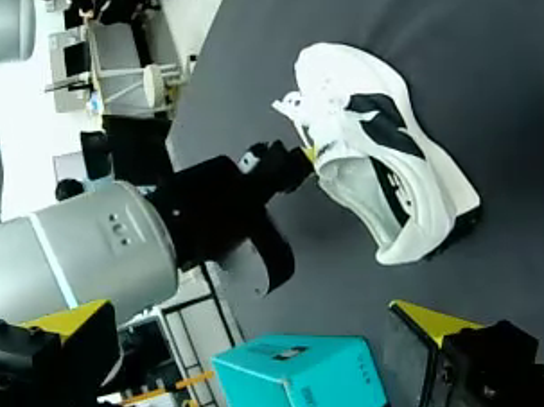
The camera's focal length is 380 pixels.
Prompt: At what distance from the camera does point (42, 300) appear, in meters?
Response: Approximately 0.187 m.

Prompt: Between point (175, 126) and point (263, 260), what's the distance, in meters?
Response: Approximately 0.943 m.

Prompt: If you measured from the camera, how much farther would point (324, 372) be than point (263, 260), in meters?
Response: Approximately 0.252 m.

Prompt: What is the distance between point (42, 300) and point (324, 372), measured point to point, in meters?
Response: Approximately 0.446 m.

Prompt: For this image, is the camera closer to point (20, 79) or not, when compared with point (175, 126)? Write 1 for yes and 0 for no.
Response: 0

Prompt: Point (20, 79) to point (6, 83), how far, in meters?
Response: Approximately 0.167 m.

